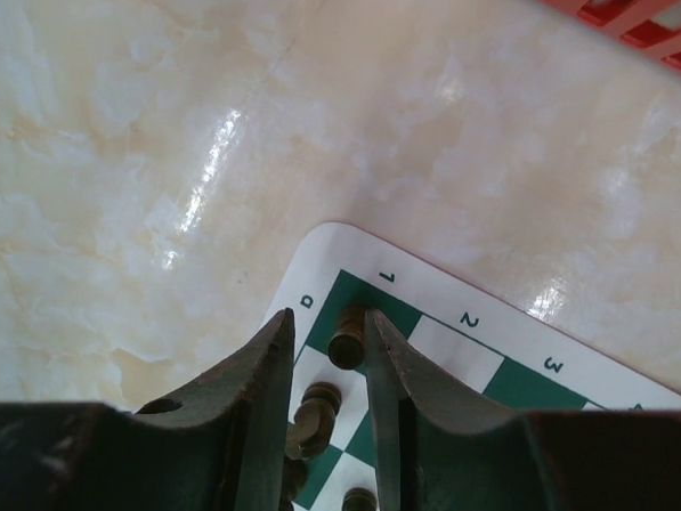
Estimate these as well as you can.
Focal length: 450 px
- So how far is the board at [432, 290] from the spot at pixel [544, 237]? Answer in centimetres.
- 4.6 cm
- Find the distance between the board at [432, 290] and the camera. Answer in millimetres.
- 177 mm
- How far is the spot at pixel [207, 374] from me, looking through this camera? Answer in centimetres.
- 9.1 cm
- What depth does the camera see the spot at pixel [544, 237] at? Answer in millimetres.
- 167 mm
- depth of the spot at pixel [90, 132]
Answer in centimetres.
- 18.8 cm
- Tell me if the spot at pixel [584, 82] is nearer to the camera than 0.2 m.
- yep
